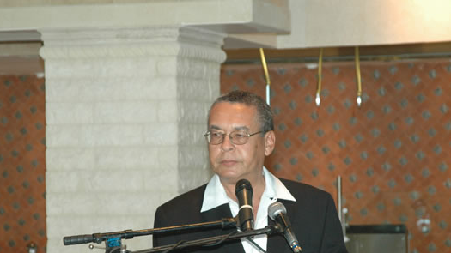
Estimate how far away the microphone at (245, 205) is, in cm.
371.4
